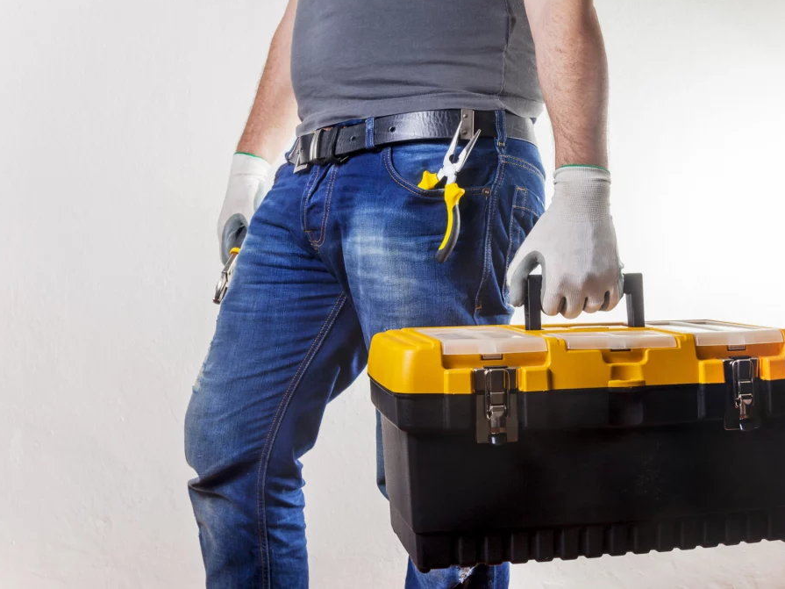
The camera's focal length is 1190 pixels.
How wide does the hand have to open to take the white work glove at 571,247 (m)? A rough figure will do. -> 0.1 m
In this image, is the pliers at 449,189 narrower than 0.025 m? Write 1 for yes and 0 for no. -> 0
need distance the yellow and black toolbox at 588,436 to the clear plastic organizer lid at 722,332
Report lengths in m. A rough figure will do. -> 0.2 m
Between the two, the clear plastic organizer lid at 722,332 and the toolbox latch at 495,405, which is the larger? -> The clear plastic organizer lid
